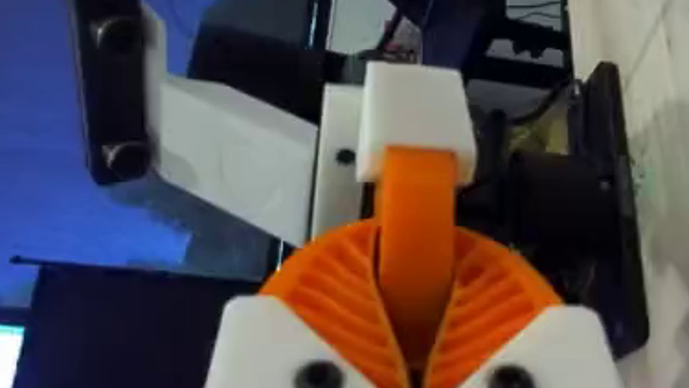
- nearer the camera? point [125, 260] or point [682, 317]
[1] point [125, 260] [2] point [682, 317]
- [2]
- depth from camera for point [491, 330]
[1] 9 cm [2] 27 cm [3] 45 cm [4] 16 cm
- [4]
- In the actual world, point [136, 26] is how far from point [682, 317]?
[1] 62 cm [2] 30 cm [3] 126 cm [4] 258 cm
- [2]
